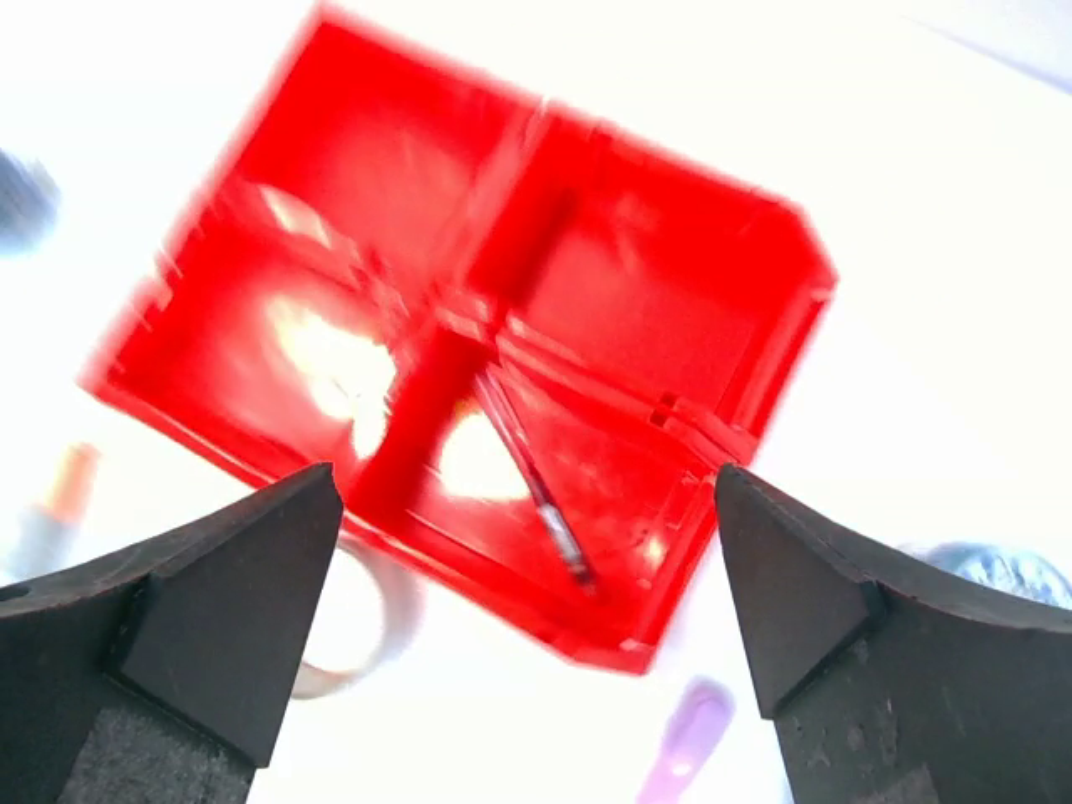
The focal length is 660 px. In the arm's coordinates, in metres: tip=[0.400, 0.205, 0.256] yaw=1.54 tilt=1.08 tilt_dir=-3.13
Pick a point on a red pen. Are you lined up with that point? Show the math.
Red pen: at (545, 503)
Spot straight below the gripper: (572, 513)
Error right in the image ≈ -0.015 m
Error up in the image ≈ 0.006 m
Image right, in the arm's axes = (cos(yaw), sin(yaw)) = (cos(1.54), sin(1.54)) = (0.031, 1.000)
Image up, in the arm's axes = (-sin(yaw), cos(yaw)) = (-1.000, 0.031)
Move = error right * image right + error up * image up = -0.015 * (0.031, 1.000) + 0.006 * (-1.000, 0.031) = (-0.006, -0.015) m
Goal = tip + move = (0.400, 0.205) + (-0.006, -0.015) = (0.394, 0.190) m
Length of the move = sqrt((-0.006)^2 + (-0.015)^2) = 0.016 m
Lined up (within 0.02 m)? 0.016 < 0.02, so yes
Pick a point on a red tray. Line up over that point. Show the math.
Red tray: at (670, 285)
Spot straight below the gripper: (572, 513)
Error right in the image ≈ 0.061 m
Error up in the image ≈ 0.139 m
Image right, in the arm's axes = (cos(yaw), sin(yaw)) = (cos(1.54), sin(1.54)) = (0.031, 1.000)
Image up, in the arm's axes = (-sin(yaw), cos(yaw)) = (-1.000, 0.031)
Move = error right * image right + error up * image up = 0.061 * (0.031, 1.000) + 0.139 * (-1.000, 0.031) = (-0.137, 0.065) m
Goal = tip + move = (0.400, 0.205) + (-0.137, 0.065) = (0.263, 0.270) m
Length of the move = sqrt((-0.137)^2 + 0.065^2) = 0.152 m
Lined up to begin with (within 0.02 m)? 0.152 >= 0.02, so no
